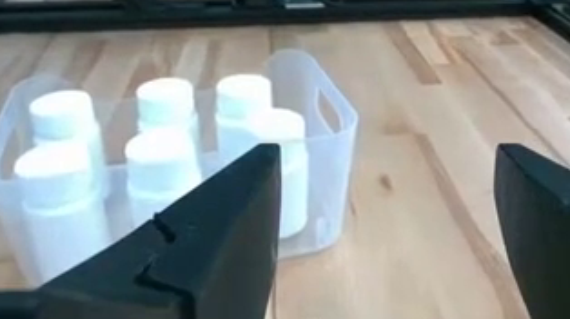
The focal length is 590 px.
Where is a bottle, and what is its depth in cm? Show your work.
Pixel: (64, 212)
Edges: (25, 217), (100, 198)
Size in pixels = sqrt((100 - 25)^2 + (217 - 198)^2) = 77 px
Physical size: about 3.5 cm
Distance = focal length * physical size / size in pixels = 590 * 3.5 / 77 = 26.8 cm
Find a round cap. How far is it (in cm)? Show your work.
Pixel: (64, 107)
Edges: (59, 91), (65, 138)
Size in pixels = sqrt((65 - 59)^2 + (138 - 91)^2) = 47 px
Physical size: about 2.4 cm
Distance = focal length * physical size / size in pixels = 590 * 2.4 / 47 = 30.1 cm
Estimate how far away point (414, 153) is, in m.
0.467
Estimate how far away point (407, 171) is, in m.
0.441
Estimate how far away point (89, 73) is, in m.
0.605
